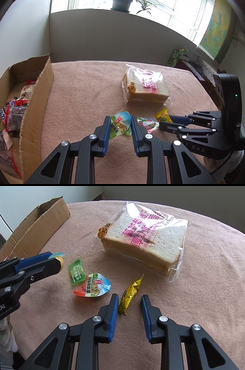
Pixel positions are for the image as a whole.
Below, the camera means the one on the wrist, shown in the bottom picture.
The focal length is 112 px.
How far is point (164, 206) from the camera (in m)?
0.221
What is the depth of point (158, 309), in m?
0.095
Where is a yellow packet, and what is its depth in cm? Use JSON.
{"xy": [130, 294], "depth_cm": 12.2}
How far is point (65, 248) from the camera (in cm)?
18.8
